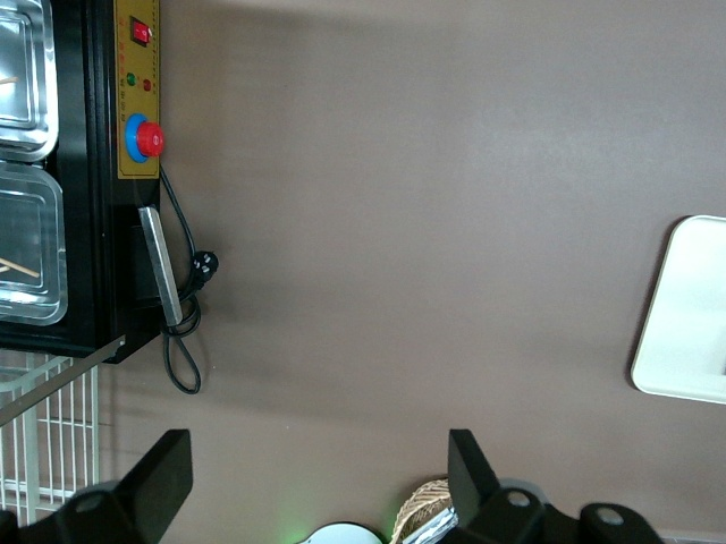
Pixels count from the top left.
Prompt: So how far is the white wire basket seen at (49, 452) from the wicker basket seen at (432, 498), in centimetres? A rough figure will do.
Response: about 62 cm

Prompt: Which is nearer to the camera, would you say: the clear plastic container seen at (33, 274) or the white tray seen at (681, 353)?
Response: the clear plastic container

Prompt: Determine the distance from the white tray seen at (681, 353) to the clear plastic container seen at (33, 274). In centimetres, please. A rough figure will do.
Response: about 82 cm

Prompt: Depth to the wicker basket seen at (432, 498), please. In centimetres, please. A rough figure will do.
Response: about 64 cm

